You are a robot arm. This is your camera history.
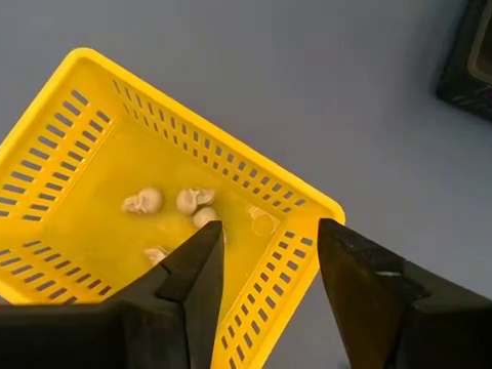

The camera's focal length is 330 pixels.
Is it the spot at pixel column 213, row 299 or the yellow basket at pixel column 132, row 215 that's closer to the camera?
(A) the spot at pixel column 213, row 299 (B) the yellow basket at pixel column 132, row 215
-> A
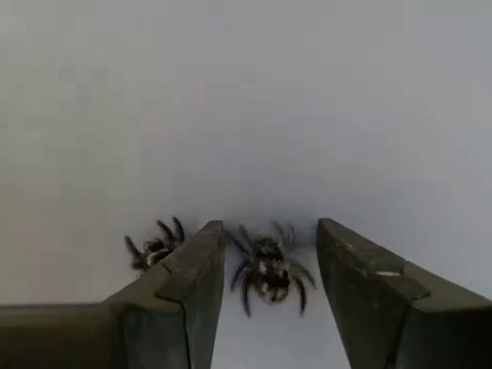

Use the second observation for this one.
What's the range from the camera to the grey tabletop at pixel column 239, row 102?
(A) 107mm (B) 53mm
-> A
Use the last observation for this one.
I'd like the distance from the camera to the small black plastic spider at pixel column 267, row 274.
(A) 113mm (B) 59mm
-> A
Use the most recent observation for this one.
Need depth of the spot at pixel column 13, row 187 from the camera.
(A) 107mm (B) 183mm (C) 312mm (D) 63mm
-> A
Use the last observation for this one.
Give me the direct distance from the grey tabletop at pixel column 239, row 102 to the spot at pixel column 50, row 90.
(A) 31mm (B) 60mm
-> B
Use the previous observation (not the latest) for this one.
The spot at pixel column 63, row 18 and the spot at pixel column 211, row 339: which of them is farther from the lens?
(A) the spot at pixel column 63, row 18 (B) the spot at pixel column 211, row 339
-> A
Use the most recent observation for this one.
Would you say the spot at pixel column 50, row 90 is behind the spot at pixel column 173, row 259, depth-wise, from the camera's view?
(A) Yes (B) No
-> A
